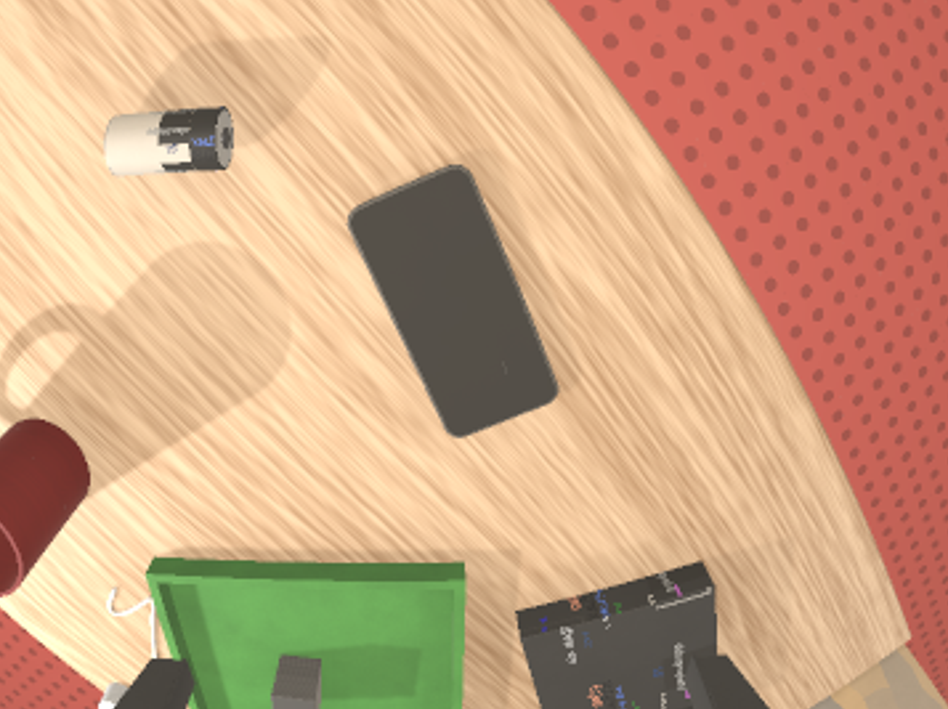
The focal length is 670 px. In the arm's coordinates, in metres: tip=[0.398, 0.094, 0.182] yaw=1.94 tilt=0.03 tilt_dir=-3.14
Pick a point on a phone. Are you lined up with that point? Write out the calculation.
Phone: pixel (455, 301)
Where the gripper would land: (431, 301)
Offset right in the picture ≈ 0.013 m
Offset up in the picture ≈ 0.000 m
Picture right, in the arm's axes = (cos(yaw), sin(yaw)) = (cos(1.94), sin(1.94)) = (-0.361, 0.933)
Picture up, in the arm's axes = (-sin(yaw), cos(yaw)) = (-0.933, -0.361)
Move = offset right * picture right + offset up * picture up = 0.013 * (-0.361, 0.933) + 0.000 * (-0.933, -0.361) = (-0.005, 0.012) m
Goal = tip + move = (0.398, 0.094) + (-0.005, 0.012) = (0.393, 0.106) m
Length of the move = sqrt((-0.005)^2 + 0.012^2) = 0.013 m
Lined up (within 0.02 m)? 0.013 < 0.02, so yes
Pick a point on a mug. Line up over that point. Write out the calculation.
Mug: pixel (14, 492)
Where the gripper would land: (431, 301)
Offset right in the picture ≈ -0.237 m
Offset up in the picture ≈ -0.083 m
Picture right, in the arm's axes = (cos(yaw), sin(yaw)) = (cos(1.94), sin(1.94)) = (-0.361, 0.933)
Picture up, in the arm's axes = (-sin(yaw), cos(yaw)) = (-0.933, -0.361)
Move = offset right * picture right + offset up * picture up = -0.237 * (-0.361, 0.933) + (-0.083) * (-0.933, -0.361) = (0.163, -0.191) m
Goal = tip + move = (0.398, 0.094) + (0.163, -0.191) = (0.561, -0.097) m
Length of the move = sqrt(0.163^2 + (-0.191)^2) = 0.251 m
Lined up to begin with (within 0.02 m)? 0.251 >= 0.02, so no
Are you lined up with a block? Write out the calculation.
Block: pixel (296, 697)
Where the gripper would land: (431, 301)
Offset right in the picture ≈ -0.095 m
Offset up in the picture ≈ -0.266 m
Picture right, in the arm's axes = (cos(yaw), sin(yaw)) = (cos(1.94), sin(1.94)) = (-0.361, 0.933)
Picture up, in the arm's axes = (-sin(yaw), cos(yaw)) = (-0.933, -0.361)
Move = offset right * picture right + offset up * picture up = -0.095 * (-0.361, 0.933) + (-0.266) * (-0.933, -0.361) = (0.282, 0.007) m
Goal = tip + move = (0.398, 0.094) + (0.282, 0.007) = (0.680, 0.101) m
Length of the move = sqrt(0.282^2 + 0.007^2) = 0.282 m
Lined up (within 0.02 m)? 0.282 >= 0.02, so no
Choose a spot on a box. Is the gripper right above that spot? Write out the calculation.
Box: pixel (620, 659)
Where the gripper would land: (431, 301)
Offset right in the picture ≈ 0.131 m
Offset up in the picture ≈ -0.248 m
Picture right, in the arm's axes = (cos(yaw), sin(yaw)) = (cos(1.94), sin(1.94)) = (-0.361, 0.933)
Picture up, in the arm's axes = (-sin(yaw), cos(yaw)) = (-0.933, -0.361)
Move = offset right * picture right + offset up * picture up = 0.131 * (-0.361, 0.933) + (-0.248) * (-0.933, -0.361) = (0.184, 0.212) m
Goal = tip + move = (0.398, 0.094) + (0.184, 0.212) = (0.582, 0.306) m
Length of the move = sqrt(0.184^2 + 0.212^2) = 0.281 m
Lined up (within 0.02 m)? 0.281 >= 0.02, so no
